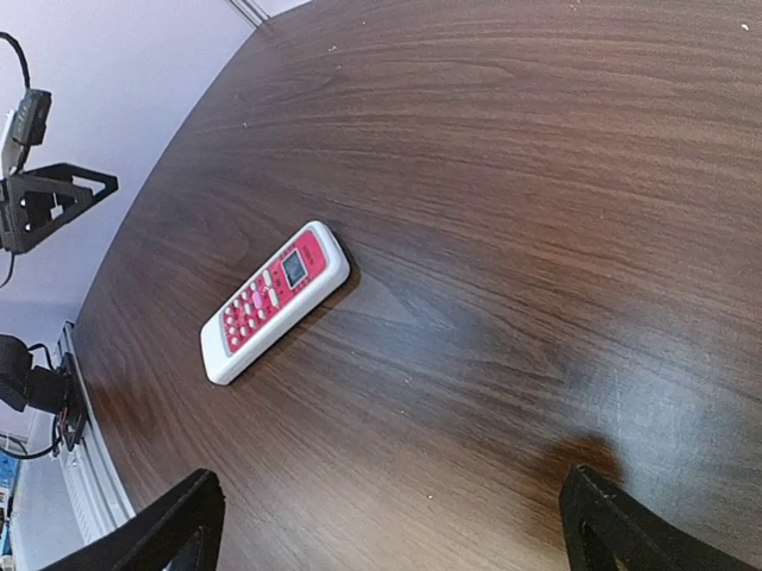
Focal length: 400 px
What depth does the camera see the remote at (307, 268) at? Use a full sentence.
The camera depth at the remote at (307, 268) is 25.1 cm.
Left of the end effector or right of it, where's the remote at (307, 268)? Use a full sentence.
Relative to the end effector, the remote at (307, 268) falls on the left.
